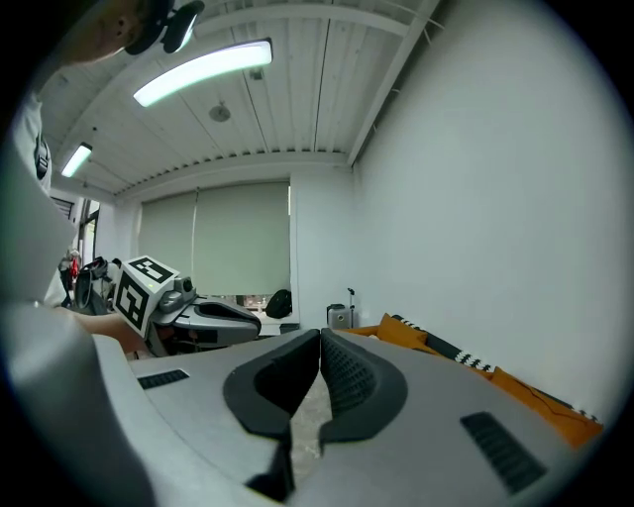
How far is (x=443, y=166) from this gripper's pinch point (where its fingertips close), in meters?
1.311

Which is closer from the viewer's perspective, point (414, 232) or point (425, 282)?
point (425, 282)

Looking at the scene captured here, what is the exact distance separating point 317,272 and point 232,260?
61.25 inches

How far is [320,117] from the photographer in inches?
65.03

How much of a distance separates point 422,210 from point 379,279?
3.190 feet

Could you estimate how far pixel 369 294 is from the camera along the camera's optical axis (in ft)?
6.684

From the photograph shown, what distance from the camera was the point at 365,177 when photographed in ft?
7.117

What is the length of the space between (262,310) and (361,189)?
2.706m

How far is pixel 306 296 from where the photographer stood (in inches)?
92.91

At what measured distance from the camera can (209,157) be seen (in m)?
2.168

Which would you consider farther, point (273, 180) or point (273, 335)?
point (273, 180)

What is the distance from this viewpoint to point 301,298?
235.4 cm

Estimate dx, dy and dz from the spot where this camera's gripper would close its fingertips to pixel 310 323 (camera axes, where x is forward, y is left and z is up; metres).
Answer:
(2.232, 0.119, -1.035)

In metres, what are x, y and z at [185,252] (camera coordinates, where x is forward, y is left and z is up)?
(2.443, 2.637, 0.089)

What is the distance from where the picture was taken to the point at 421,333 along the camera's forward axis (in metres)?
0.883

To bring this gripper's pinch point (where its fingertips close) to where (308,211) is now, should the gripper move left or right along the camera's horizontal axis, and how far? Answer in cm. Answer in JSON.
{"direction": "left", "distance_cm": 15.5}

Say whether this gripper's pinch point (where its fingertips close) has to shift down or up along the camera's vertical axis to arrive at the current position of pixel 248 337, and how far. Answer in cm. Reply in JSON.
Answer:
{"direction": "down", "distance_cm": 4.4}

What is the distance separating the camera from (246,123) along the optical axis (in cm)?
161.2

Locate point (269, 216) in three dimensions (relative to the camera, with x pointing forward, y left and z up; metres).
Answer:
(2.604, 0.871, 0.722)

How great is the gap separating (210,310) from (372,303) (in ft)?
6.680

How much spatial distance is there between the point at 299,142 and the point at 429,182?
2.134 metres

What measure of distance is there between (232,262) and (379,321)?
254.2cm

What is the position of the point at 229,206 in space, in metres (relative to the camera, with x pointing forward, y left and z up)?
(2.562, 1.693, 0.953)

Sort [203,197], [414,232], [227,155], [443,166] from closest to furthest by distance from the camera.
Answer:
[443,166]
[414,232]
[227,155]
[203,197]

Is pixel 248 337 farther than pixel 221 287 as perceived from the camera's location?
No

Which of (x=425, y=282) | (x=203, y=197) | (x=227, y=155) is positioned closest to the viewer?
(x=425, y=282)

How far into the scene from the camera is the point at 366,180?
2147 millimetres
